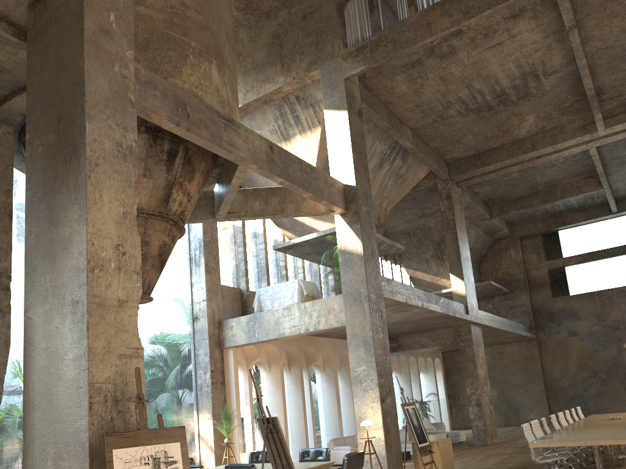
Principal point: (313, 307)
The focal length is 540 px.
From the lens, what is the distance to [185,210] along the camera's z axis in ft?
30.3

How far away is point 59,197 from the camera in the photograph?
5.40 metres

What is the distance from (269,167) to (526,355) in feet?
63.4

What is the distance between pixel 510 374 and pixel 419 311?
13.1m

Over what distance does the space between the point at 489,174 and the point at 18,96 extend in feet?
48.1

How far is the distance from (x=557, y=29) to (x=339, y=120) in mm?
5242

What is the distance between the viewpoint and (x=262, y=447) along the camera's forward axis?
1879 inches

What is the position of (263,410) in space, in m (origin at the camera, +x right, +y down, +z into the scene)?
(-0.58, 1.19, 6.22)

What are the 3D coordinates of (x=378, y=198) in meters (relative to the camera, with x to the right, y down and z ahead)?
(2.06, -3.43, 16.97)

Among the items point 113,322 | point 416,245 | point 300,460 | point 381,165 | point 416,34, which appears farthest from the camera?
point 416,245

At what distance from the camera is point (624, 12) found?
11576mm

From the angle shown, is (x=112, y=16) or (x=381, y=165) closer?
(x=112, y=16)

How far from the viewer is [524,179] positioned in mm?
20270

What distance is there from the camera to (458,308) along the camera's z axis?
55.0ft

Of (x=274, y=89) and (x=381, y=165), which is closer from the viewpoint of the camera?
(x=274, y=89)

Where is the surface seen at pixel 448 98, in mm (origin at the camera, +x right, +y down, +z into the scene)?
(3602, -5551, 14292)

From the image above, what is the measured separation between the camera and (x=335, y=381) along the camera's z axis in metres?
17.6

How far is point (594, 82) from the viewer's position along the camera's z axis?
1417 cm

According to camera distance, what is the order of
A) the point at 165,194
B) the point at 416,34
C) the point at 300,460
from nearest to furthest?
the point at 165,194 < the point at 300,460 < the point at 416,34

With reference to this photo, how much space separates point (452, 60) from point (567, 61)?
2.98 metres

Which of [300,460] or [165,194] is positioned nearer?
[165,194]

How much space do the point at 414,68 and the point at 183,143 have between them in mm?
6894

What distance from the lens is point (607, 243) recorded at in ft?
163
